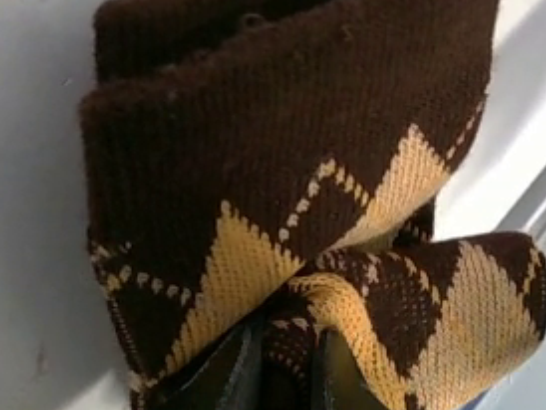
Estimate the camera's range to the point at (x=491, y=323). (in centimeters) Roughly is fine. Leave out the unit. 16
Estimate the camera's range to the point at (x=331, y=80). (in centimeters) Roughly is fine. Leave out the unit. 11
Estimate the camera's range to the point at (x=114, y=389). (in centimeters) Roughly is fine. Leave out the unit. 15
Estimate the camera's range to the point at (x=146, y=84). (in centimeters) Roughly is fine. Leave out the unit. 10
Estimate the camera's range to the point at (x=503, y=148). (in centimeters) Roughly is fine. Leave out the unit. 23
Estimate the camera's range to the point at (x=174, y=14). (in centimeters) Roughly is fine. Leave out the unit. 10
